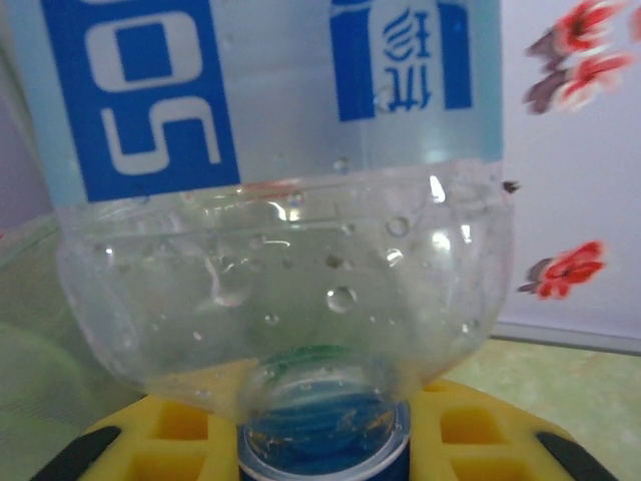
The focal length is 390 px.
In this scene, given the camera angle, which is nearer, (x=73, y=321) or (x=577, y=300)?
(x=73, y=321)

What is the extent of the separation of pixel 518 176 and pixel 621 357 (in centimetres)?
36.2

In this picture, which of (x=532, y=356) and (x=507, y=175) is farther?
(x=532, y=356)

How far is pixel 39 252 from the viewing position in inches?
9.87

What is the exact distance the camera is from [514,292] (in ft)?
1.799

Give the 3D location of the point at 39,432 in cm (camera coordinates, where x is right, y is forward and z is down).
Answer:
(-19.0, 26.3, 13.0)

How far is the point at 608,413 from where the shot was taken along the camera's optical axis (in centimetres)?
50.5

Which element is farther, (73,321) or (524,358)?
(524,358)

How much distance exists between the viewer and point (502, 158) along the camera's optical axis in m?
0.396

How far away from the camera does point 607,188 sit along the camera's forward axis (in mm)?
413

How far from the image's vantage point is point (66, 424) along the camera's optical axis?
0.293m

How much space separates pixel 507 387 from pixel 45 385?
509 millimetres

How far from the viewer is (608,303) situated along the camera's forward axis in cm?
55.1

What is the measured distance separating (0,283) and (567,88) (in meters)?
0.449

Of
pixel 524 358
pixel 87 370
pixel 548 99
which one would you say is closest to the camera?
pixel 87 370

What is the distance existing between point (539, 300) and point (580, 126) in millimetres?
280

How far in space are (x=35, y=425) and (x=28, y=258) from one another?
11.3 cm

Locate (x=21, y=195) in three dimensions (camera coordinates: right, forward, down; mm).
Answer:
(-294, 383, -43)

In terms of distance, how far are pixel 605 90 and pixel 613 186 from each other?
11.9 cm

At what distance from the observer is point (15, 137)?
366 millimetres

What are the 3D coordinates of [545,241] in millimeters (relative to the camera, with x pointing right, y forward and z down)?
(272, 473, 1)

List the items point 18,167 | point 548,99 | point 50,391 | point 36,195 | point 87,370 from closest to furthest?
point 50,391, point 87,370, point 548,99, point 18,167, point 36,195

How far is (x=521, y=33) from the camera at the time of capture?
1.023 feet
